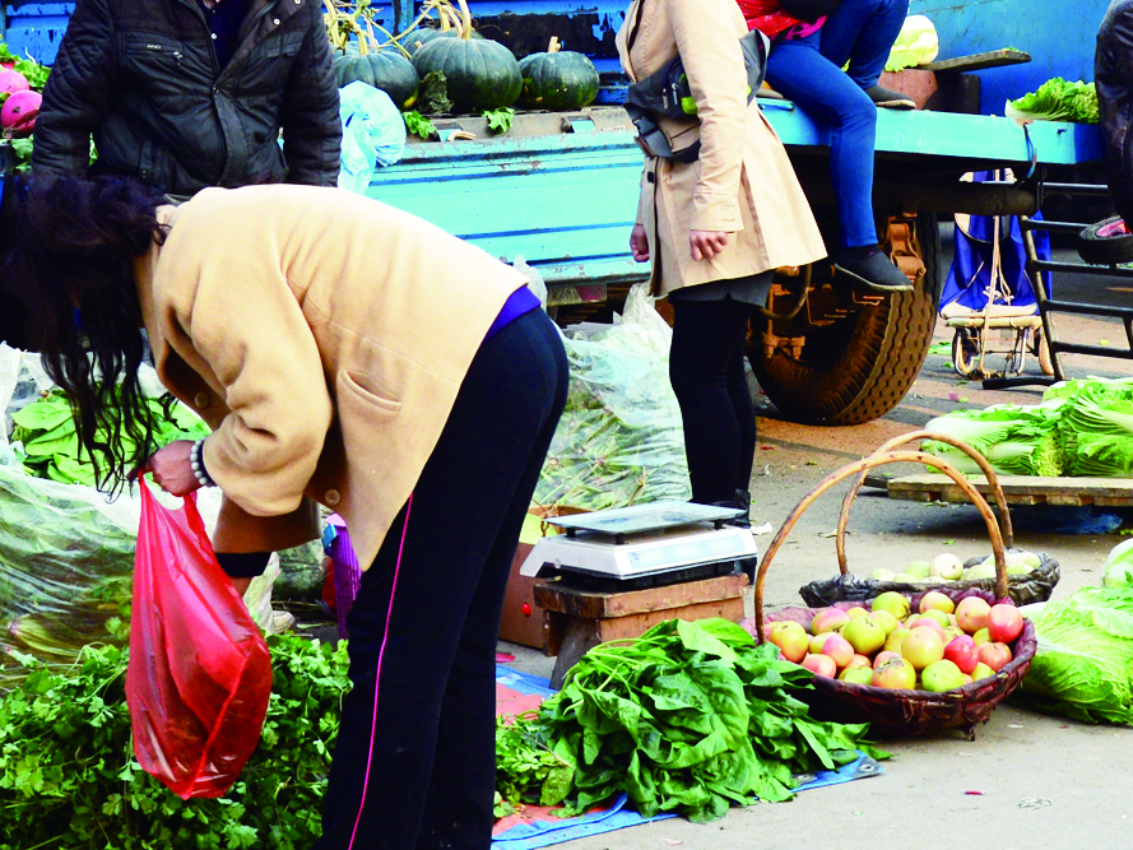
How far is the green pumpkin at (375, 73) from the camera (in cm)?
704.3
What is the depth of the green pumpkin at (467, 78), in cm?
725.8
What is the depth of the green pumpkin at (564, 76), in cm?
761.3
